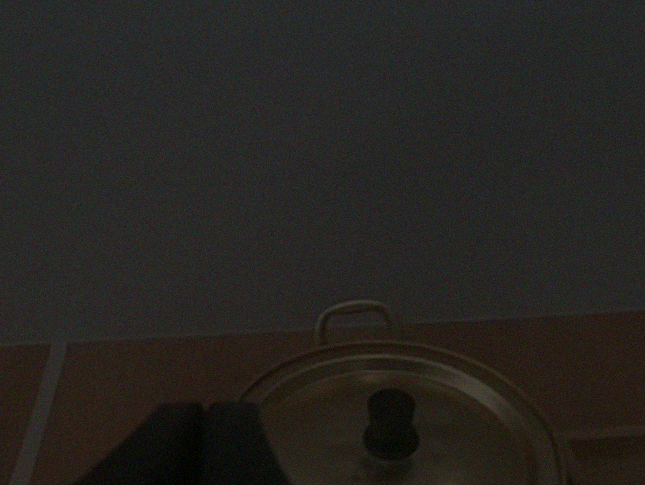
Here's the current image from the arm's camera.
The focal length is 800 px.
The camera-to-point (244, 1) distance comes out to 48.6 cm.
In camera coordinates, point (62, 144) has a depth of 52.1 cm.
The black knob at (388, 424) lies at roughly 38.0 cm from the camera.
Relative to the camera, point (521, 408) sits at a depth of 42.5 cm.
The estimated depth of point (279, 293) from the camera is 59.4 cm.
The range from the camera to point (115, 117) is 51.5 cm.
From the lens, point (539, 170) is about 56.1 cm away.
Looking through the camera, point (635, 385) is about 55.0 cm away.
